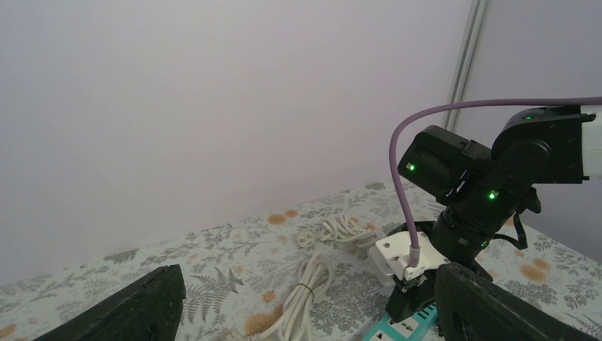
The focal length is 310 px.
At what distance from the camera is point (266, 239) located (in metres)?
0.63

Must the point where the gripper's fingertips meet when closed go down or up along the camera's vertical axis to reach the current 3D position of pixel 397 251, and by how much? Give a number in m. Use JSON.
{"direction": "down", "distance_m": 0.058}

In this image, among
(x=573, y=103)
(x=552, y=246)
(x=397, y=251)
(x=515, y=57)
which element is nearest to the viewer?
(x=573, y=103)

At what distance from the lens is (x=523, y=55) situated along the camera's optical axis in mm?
690

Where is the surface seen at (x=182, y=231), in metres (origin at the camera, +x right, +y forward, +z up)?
(-0.243, 0.623, -0.125)

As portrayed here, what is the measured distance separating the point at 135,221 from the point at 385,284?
460 mm

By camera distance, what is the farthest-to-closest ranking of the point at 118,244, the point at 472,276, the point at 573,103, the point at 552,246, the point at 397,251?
the point at 552,246
the point at 118,244
the point at 397,251
the point at 573,103
the point at 472,276

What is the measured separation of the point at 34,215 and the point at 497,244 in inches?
33.45

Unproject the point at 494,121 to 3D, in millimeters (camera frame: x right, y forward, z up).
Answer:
(490, 777, 122)

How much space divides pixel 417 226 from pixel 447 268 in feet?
1.10

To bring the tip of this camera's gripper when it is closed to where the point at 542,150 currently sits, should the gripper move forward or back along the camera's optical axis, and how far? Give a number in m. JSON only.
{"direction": "forward", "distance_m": 0.166}

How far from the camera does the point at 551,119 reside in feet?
0.84

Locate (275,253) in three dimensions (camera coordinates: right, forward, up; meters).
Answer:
(-0.051, 0.591, -0.162)

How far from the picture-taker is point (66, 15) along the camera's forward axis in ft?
1.30

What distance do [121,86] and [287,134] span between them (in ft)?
1.01

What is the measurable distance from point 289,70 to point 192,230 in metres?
0.38

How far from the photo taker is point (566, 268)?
0.58 meters

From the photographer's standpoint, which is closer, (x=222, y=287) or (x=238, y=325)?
(x=238, y=325)

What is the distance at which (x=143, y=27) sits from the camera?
1.448 ft

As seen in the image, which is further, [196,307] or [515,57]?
[515,57]

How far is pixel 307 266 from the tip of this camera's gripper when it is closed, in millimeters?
439

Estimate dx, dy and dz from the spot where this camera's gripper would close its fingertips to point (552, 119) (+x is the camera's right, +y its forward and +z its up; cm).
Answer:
(20.9, 16.1, 7.6)

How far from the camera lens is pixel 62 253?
526 millimetres

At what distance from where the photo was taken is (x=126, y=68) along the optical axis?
45.4 centimetres

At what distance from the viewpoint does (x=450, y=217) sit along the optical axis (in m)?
0.35

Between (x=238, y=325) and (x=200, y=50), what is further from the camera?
(x=200, y=50)

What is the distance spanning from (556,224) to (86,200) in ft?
3.15
